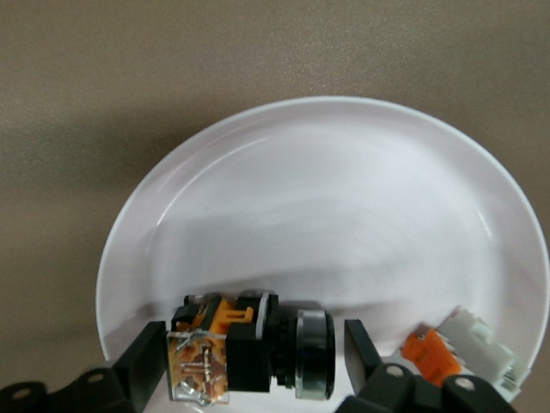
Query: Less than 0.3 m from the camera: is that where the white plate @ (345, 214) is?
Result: Yes.
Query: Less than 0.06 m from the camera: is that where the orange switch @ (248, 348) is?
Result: No.
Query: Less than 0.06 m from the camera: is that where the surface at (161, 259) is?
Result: No.
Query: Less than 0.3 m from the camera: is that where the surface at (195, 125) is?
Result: Yes.
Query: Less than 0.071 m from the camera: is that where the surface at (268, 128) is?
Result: No.
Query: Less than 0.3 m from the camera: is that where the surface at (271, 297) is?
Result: Yes.
